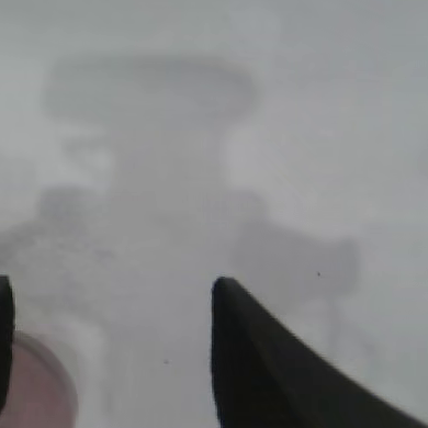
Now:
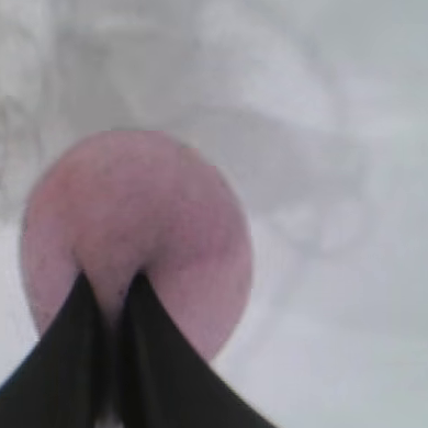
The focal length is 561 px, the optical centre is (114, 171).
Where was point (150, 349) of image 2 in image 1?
on the gripper
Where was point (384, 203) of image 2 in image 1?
hidden
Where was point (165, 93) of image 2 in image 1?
[45, 290]
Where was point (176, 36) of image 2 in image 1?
[45, 248]
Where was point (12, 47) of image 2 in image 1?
out of view
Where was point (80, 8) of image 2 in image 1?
out of view
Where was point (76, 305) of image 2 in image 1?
on the gripper
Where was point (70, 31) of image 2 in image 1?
out of view
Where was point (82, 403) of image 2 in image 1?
on the gripper
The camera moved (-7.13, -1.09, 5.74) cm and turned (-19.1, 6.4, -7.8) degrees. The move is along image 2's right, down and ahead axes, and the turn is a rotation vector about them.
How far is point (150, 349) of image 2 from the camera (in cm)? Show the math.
In image 1: it moves with the camera, so can't triangulate
Depth: about 9.0 cm
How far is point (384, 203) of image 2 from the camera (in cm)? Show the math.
In image 1: hidden, so can't triangulate
Depth: about 18.8 cm
